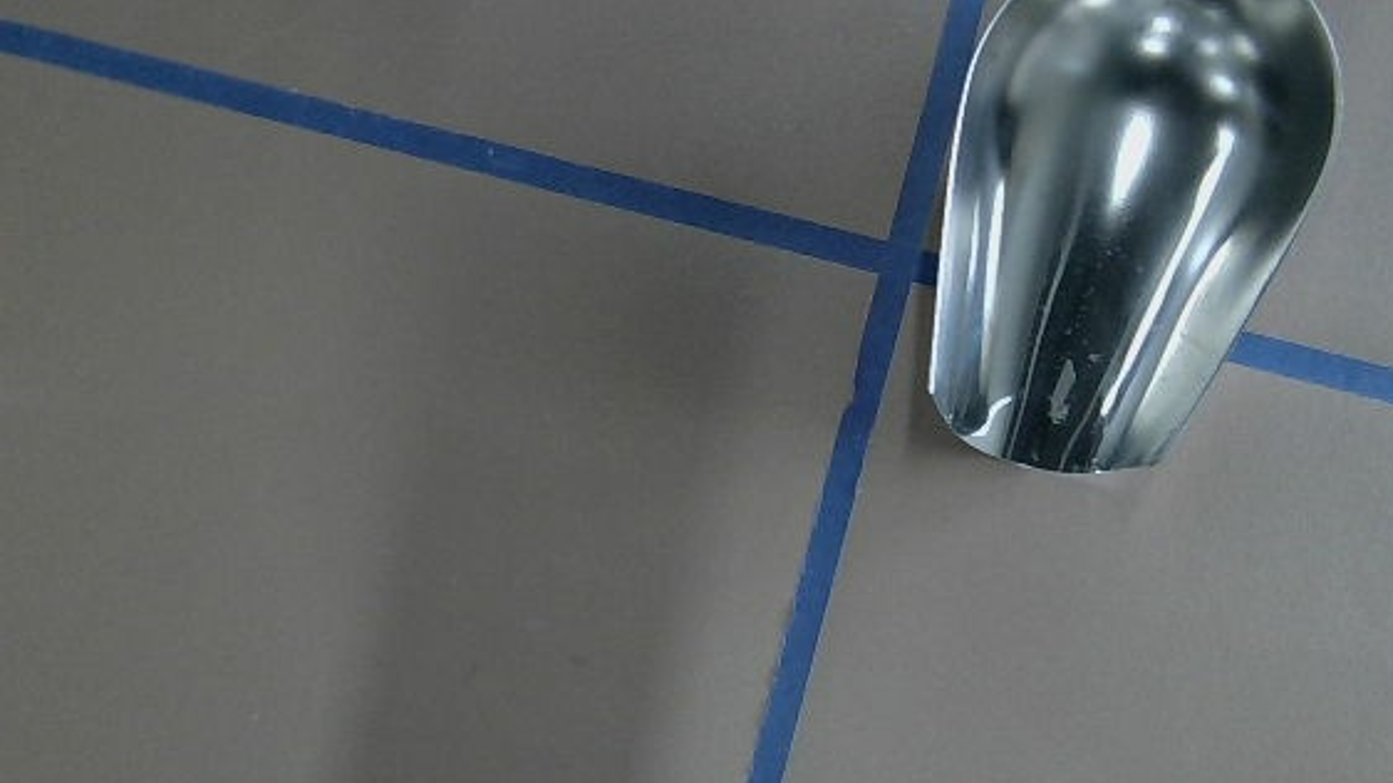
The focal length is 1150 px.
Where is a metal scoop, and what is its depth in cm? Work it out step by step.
Position in the image: (1131, 224)
Edge pixels: (965, 83), (1320, 176)
Span in the image = sqrt((1320 - 965)**2 + (176 - 83)**2) = 367 px
Physical span ~ 9.4 cm
Depth = focal length * physical span / span in the image = 1150 * 9.4 / 367 = 29.5 cm
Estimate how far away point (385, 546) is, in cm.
33.7
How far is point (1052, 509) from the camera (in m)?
0.33
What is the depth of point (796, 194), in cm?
33.6
